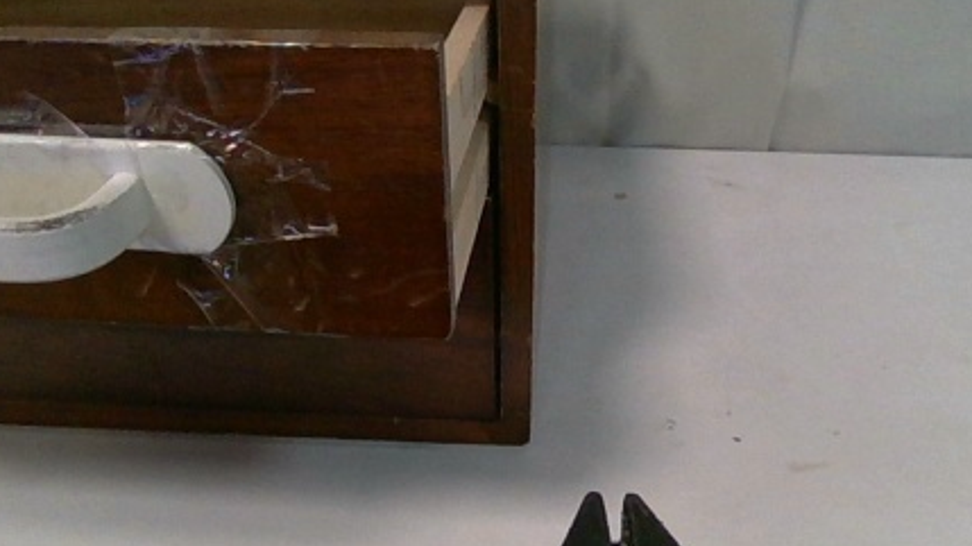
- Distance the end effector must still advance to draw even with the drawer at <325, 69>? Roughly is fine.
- 0.12 meters
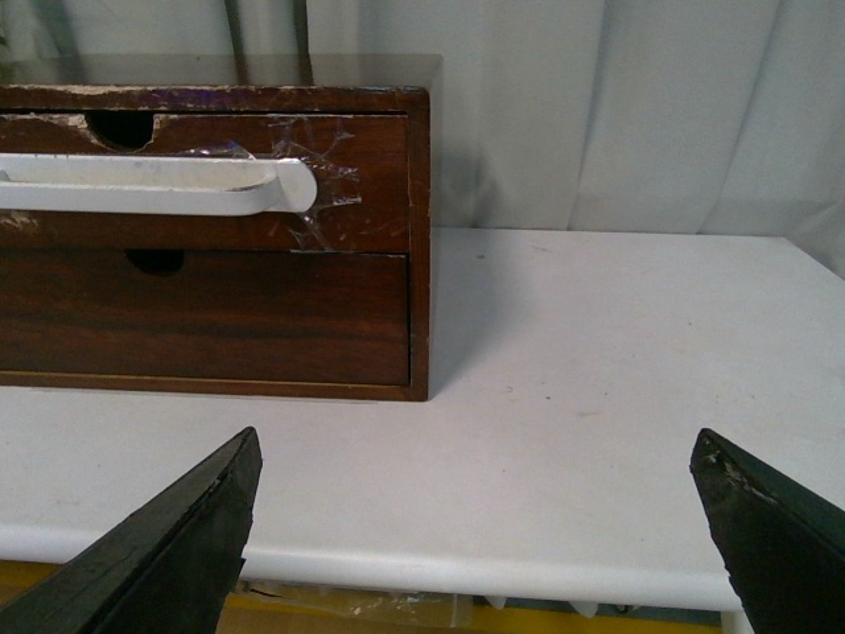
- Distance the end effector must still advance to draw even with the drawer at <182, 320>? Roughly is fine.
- 0.23 meters
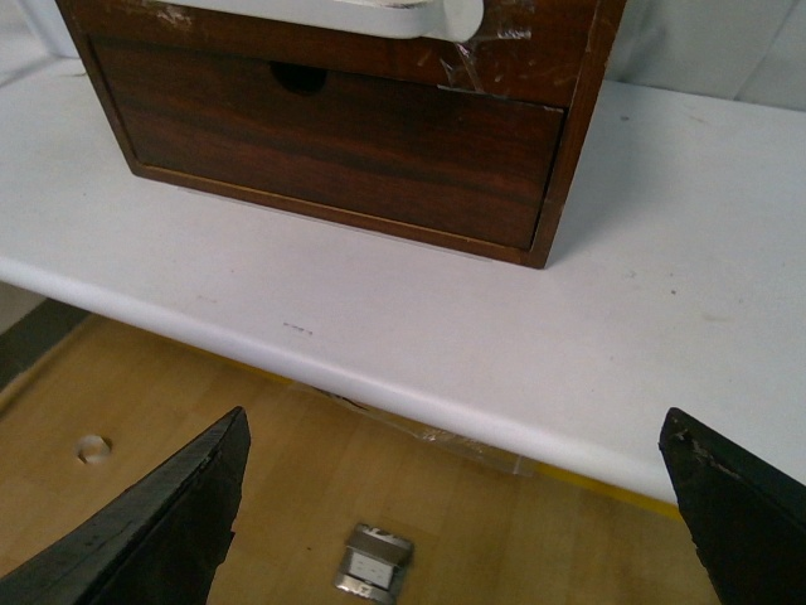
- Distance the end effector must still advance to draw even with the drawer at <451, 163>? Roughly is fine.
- 0.24 meters
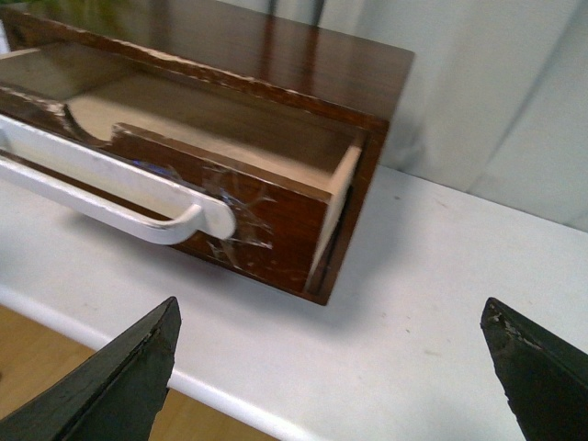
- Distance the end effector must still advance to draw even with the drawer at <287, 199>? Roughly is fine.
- 0.11 meters
